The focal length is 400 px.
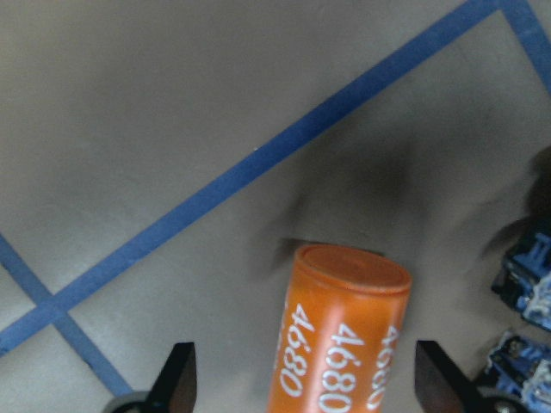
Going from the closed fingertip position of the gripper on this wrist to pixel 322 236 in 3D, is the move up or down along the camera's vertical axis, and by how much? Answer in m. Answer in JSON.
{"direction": "up", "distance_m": 0.045}

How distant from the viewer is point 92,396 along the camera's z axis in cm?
19.7

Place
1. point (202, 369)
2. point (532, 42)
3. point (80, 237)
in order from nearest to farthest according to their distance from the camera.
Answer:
point (202, 369) < point (532, 42) < point (80, 237)

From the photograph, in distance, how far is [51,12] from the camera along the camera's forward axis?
0.537 feet

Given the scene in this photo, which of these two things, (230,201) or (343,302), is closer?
(343,302)

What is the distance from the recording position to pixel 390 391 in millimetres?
193

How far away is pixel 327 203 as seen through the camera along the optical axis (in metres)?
0.176

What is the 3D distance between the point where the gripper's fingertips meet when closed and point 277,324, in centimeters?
3.0

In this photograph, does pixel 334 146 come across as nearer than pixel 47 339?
Yes

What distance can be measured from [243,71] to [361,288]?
9.9 centimetres

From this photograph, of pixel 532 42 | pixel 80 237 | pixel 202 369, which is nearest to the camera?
pixel 202 369

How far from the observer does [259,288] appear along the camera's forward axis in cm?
18.4

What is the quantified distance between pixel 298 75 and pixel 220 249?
83 millimetres

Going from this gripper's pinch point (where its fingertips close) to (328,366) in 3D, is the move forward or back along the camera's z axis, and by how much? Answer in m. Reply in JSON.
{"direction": "back", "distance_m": 0.019}

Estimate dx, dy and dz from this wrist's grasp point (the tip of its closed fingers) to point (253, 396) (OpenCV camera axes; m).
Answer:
(-0.024, 0.035, 0.035)

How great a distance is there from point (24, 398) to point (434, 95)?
9.51 inches

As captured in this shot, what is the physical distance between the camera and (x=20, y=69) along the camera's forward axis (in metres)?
0.168

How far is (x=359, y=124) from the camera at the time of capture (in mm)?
169

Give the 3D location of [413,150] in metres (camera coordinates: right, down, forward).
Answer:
(0.058, -0.024, 0.171)

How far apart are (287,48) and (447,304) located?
0.441ft

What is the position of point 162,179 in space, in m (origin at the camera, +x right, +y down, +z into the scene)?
(-0.052, -0.012, 0.176)

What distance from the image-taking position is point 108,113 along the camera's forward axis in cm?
17.1

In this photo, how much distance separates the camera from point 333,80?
0.544ft

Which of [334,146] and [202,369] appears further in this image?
[334,146]

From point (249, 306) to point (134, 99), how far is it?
0.105 metres

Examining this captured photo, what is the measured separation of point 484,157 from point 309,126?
0.076 meters

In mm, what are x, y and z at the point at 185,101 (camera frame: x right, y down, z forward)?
(-40, -45, 169)
